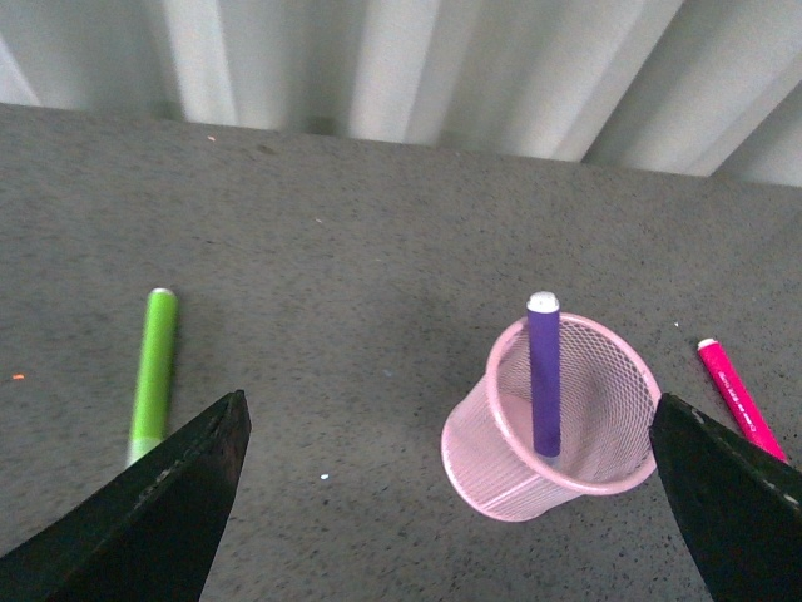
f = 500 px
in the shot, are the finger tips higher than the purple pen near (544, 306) No.
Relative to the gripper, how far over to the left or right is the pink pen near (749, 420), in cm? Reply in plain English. To line the gripper up with the pink pen near (749, 420), it needs to move 24.5 cm to the right.
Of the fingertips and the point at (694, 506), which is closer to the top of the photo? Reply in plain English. The fingertips are closer to the top edge than the point at (694, 506).
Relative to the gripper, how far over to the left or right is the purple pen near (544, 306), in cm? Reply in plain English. To line the gripper up with the purple pen near (544, 306), it needs to move 5.8 cm to the right.
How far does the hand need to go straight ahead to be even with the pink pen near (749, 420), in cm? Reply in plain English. In the pointing direction, the distance still to close between the jaws and the pink pen near (749, 420) is 19.3 cm.
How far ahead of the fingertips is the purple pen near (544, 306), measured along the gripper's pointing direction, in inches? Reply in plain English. The purple pen near (544, 306) lies ahead of the gripper tips, along the gripper axis, by 4.9 in.
